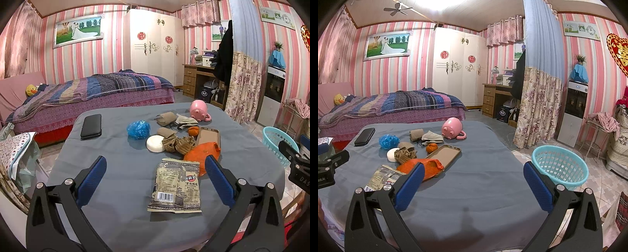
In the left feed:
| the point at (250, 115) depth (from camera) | 1.40 m |
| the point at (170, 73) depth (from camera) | 2.97 m |
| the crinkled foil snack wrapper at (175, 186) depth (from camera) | 0.20 m |
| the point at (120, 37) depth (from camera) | 2.45 m |
